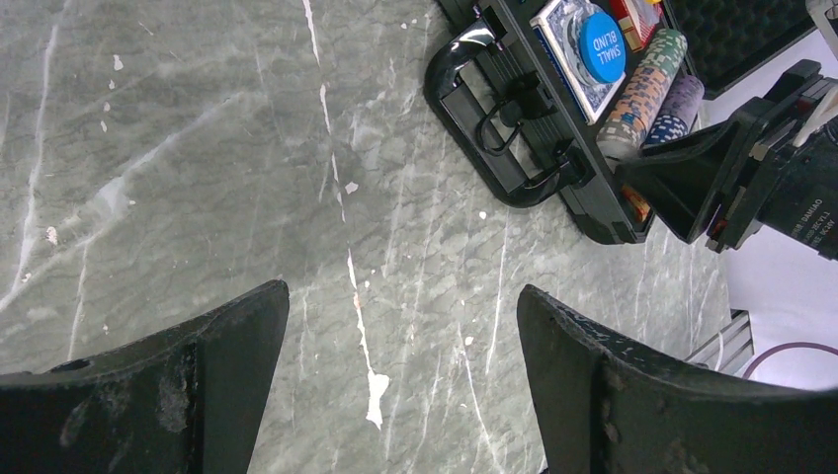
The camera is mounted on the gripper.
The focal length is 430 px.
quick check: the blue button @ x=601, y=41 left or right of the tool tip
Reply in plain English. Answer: To bring the tool in line with the blue button @ x=601, y=41, nudge it right.
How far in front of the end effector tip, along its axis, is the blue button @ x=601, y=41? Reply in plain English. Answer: To be level with the blue button @ x=601, y=41, the gripper must still advance 21.8cm.
